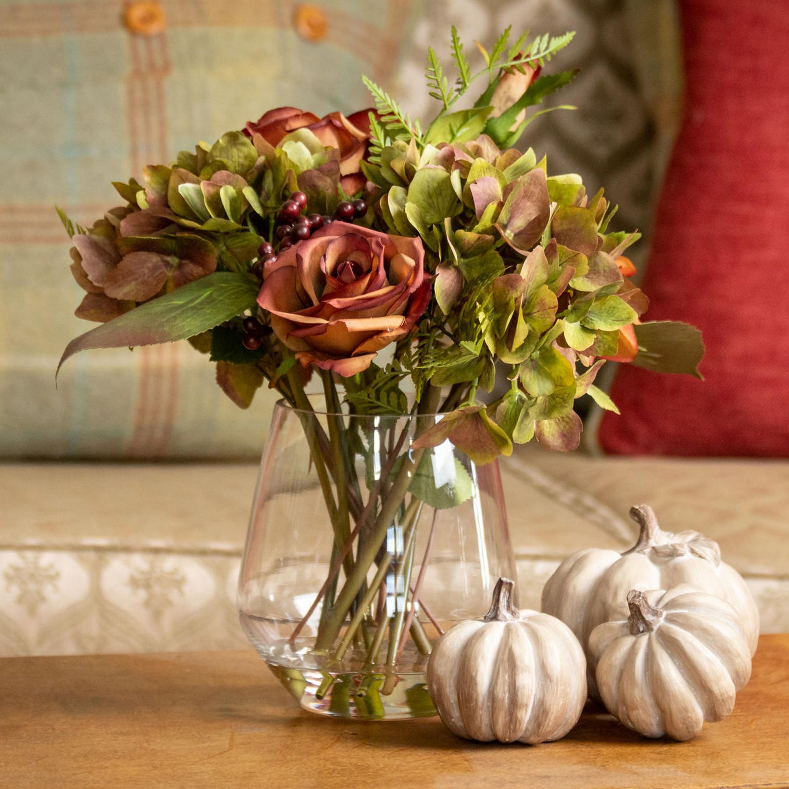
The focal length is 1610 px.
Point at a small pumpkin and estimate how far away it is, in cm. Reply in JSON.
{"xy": [643, 570], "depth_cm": 95.1}
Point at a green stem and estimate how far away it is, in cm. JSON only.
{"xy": [368, 551], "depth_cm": 89.3}
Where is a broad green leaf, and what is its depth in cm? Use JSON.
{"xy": [173, 314], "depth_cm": 84.2}
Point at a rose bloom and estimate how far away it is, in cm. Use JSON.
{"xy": [346, 294], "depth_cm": 81.0}
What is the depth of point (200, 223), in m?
0.873
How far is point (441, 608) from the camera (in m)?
0.903
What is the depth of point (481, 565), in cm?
91.2
